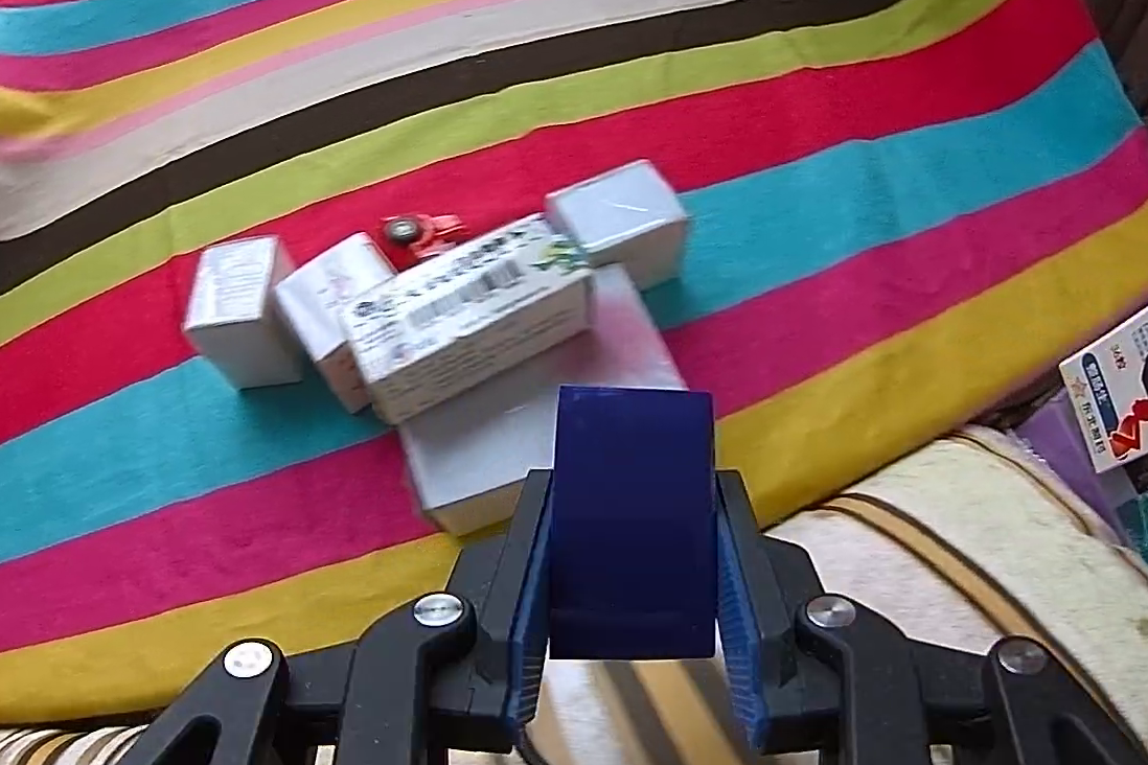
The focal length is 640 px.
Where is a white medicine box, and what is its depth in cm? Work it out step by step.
Pixel: (625, 215)
Edges: (600, 176), (647, 287)
Span in the image = √((647 − 600)² + (287 − 176)²) = 121 px
Physical span ≈ 4.7 cm
Distance from the camera = focal length × physical span / span in the image = 640 × 4.7 / 121 = 24.9 cm
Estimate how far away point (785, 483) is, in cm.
21.8
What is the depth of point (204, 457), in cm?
20.9
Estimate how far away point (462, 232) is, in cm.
24.5
